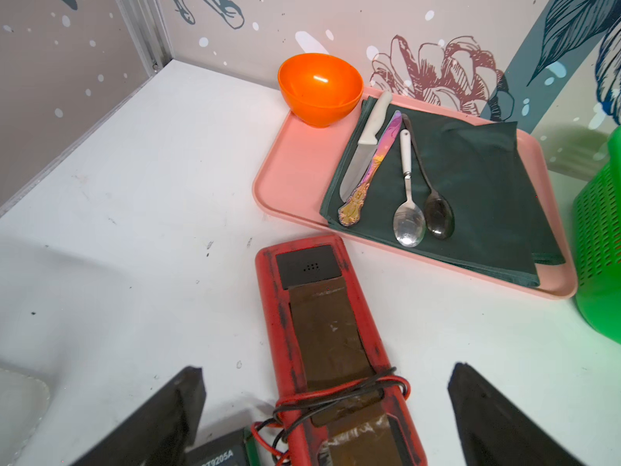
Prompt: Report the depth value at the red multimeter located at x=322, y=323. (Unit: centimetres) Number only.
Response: 20.8

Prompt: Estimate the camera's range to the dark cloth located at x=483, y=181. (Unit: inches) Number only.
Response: 13.1

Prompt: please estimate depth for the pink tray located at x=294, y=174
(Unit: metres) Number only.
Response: 0.329

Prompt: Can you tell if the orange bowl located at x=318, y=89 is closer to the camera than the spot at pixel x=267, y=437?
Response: No.

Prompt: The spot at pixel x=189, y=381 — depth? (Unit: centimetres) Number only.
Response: 9.0

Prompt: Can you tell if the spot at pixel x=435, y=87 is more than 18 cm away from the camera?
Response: Yes.

